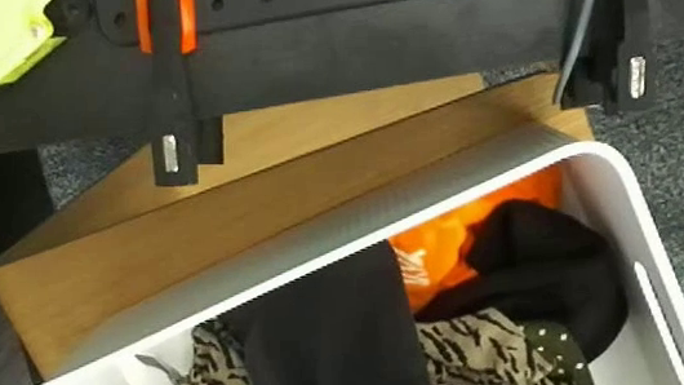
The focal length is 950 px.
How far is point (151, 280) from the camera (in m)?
0.69
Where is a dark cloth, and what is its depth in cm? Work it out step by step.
Location: (540, 260)
Opposite edges: (465, 258), (624, 295)
Size in the image = √((624 − 465)² + (295 − 258)²) = 163 px
True size ≈ 10.5 cm
Depth = focal length × true size / size in the image = 950 × 10.5 / 163 = 61.2 cm
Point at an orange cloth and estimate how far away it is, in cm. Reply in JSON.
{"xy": [431, 247], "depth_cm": 63.1}
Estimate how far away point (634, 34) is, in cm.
46.4
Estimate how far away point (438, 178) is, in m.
0.60
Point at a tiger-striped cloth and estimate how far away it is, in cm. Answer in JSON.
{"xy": [483, 363], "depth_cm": 60.7}
